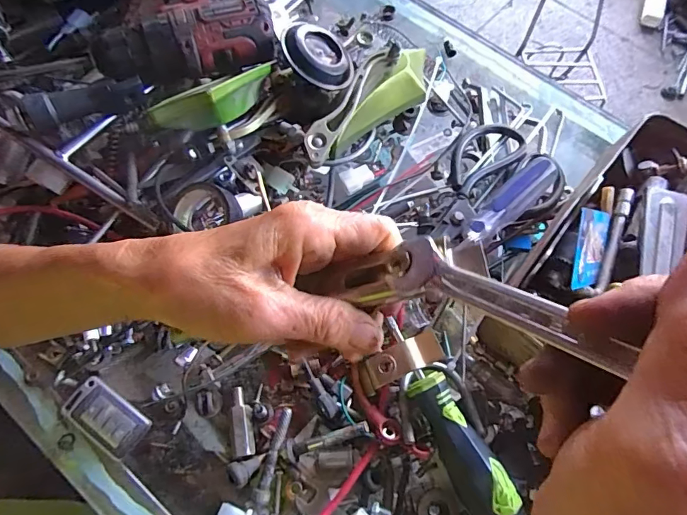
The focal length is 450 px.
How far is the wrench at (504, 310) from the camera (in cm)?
14.8
